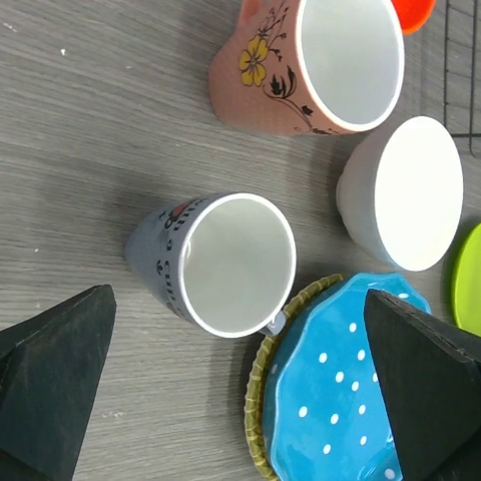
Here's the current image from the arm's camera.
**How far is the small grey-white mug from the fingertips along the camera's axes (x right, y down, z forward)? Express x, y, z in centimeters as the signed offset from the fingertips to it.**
-1.4, -0.6, 10.5

